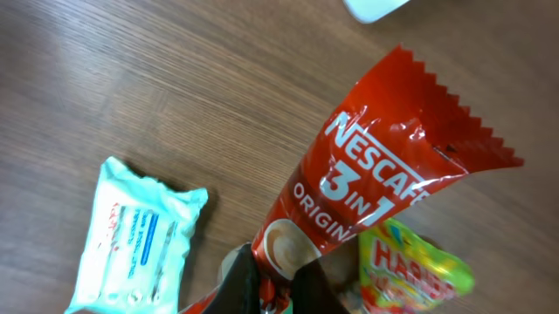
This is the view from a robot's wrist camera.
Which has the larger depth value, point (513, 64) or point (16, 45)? Point (513, 64)
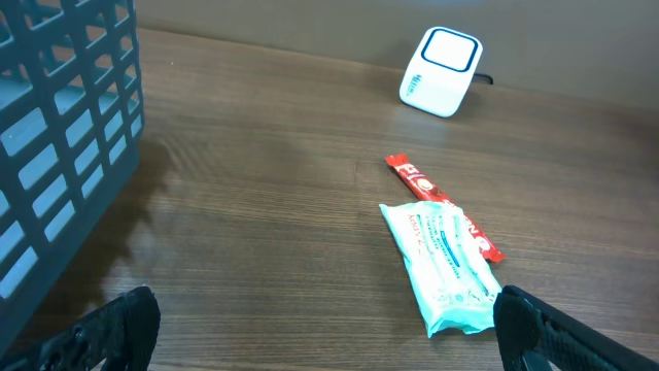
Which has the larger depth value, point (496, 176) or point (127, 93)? Point (496, 176)
